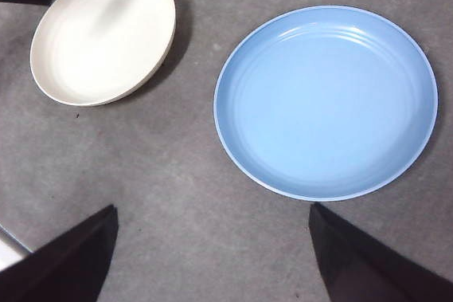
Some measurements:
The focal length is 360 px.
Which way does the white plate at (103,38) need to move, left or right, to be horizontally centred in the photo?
right
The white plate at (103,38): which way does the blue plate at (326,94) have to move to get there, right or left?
left
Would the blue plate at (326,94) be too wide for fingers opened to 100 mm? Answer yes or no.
yes
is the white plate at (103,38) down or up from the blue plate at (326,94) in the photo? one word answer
up
